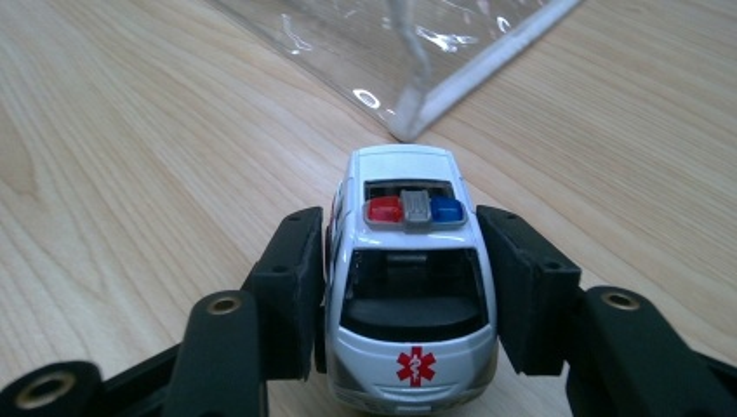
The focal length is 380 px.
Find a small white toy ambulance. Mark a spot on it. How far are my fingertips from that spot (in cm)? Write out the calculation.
Where the fingertips would meet: at (397, 230), depth ≈ 11.2 cm
Small white toy ambulance: at (411, 303), depth ≈ 7.3 cm
Ahead = object depth − fingertip depth = 7.3 − 11.2 = -3.9 cm
Right of the fingertips ≈ 0.0 cm
Down from the fingertips ≈ 1.2 cm
Straight-line distance = √(ahead² + right² + down²) = √((-3.9)² + 0.0² + 1.2²) = 4.1 cm
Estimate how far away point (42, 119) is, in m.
0.153
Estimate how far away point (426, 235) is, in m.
0.075
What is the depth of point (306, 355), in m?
0.072
